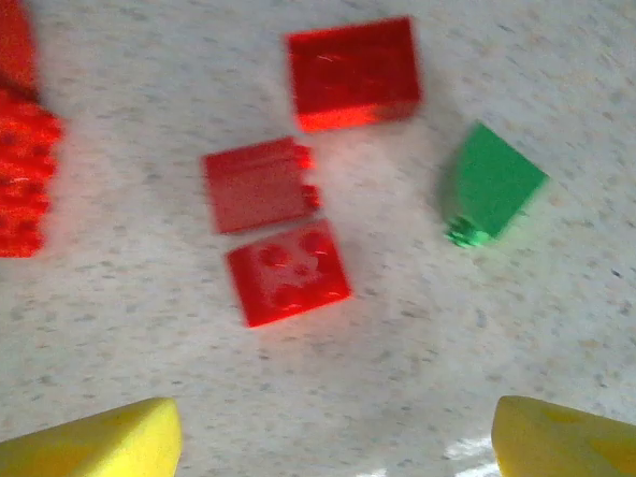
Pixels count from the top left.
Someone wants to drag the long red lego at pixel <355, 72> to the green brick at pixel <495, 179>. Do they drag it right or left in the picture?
right
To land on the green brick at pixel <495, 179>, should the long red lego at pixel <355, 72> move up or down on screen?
down
